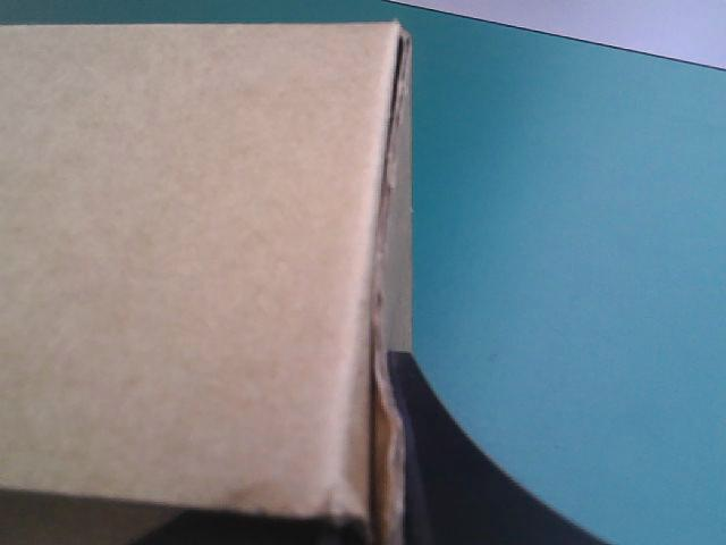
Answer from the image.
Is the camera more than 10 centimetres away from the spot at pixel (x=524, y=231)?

Yes

